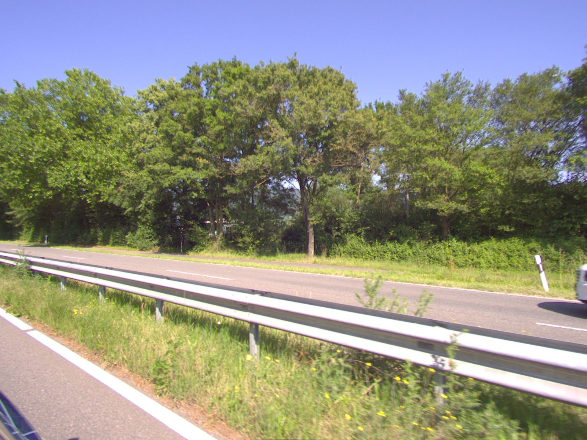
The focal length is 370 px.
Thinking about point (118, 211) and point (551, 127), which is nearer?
point (551, 127)

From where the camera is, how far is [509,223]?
23008 millimetres

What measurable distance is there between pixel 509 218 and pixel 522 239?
3850 mm

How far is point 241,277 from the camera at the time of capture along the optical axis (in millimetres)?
13200

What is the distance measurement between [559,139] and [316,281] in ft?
51.6

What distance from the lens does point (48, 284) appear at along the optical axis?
28.7 feet

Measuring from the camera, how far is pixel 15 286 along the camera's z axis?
792 cm

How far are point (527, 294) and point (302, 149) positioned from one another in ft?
37.7

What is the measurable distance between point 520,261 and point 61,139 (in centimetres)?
3751

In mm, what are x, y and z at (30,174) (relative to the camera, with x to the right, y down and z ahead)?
(-22486, -3810, 31089)

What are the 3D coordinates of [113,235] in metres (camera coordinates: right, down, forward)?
(-17.29, 1.46, 35.06)

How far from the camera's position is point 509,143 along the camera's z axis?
2013cm

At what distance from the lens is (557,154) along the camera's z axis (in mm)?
20505

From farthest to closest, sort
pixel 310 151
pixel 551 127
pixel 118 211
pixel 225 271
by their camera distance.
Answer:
pixel 118 211, pixel 551 127, pixel 310 151, pixel 225 271

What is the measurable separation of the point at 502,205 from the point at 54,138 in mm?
36365

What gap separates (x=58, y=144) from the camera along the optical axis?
32232mm

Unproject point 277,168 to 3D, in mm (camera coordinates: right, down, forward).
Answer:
(-810, -2480, 17986)

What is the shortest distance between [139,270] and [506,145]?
1967 cm

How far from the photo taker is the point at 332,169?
64.2 ft

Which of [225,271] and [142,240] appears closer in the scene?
[225,271]

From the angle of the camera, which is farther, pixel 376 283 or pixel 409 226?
pixel 409 226

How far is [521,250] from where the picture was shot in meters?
20.5

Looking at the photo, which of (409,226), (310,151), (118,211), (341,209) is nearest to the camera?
(310,151)
